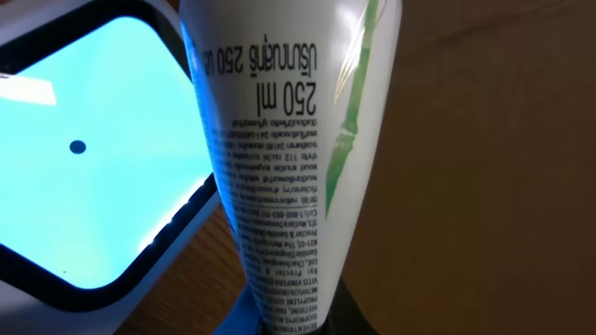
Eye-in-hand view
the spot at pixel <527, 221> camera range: 21.6 centimeters
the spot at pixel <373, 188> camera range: 24.2 centimeters
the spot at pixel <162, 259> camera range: 10.8 centimeters
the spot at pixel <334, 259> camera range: 6.4 centimeters
